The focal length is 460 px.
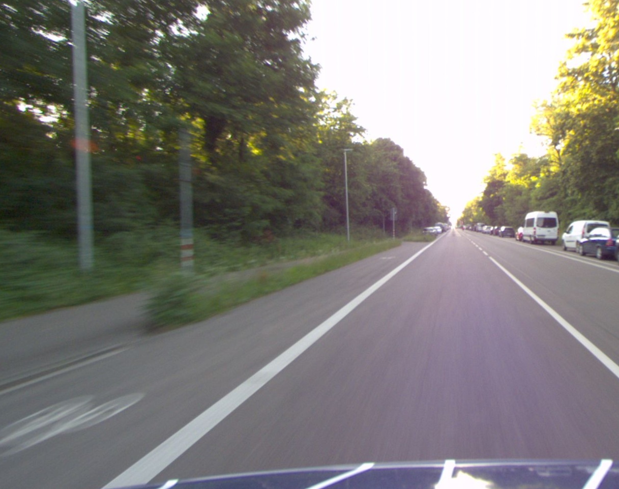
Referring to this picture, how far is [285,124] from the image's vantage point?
2120 centimetres

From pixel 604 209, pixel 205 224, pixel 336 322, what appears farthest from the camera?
pixel 604 209

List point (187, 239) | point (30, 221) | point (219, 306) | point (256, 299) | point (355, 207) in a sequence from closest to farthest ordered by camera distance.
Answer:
point (219, 306) → point (256, 299) → point (30, 221) → point (187, 239) → point (355, 207)

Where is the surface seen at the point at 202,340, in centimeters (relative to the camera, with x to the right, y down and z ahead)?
(-151, 151, 828)

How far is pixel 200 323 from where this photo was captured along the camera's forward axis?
9362 mm

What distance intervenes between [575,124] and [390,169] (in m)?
31.5

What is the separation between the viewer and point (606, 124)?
3037 cm

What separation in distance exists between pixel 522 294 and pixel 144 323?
7520 millimetres

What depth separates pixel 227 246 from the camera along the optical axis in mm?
21572

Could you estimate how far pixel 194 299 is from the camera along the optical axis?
390 inches

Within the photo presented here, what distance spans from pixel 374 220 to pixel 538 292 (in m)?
54.6

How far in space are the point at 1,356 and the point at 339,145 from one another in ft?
139

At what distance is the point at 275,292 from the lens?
12.9 meters

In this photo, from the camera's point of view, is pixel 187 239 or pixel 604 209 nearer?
pixel 187 239

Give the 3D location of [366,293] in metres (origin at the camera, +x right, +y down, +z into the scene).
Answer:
(1.52, 1.22, 11.65)

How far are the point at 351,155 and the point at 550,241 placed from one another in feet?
71.1

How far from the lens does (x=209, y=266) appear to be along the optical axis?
18.2m

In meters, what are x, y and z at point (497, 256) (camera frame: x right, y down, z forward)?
(9.34, 0.64, 21.50)

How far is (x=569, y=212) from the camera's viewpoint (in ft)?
150

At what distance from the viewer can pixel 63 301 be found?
1194 centimetres

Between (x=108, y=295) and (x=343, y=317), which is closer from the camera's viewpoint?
(x=343, y=317)

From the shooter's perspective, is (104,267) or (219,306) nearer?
(219,306)

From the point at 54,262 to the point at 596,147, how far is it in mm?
33725
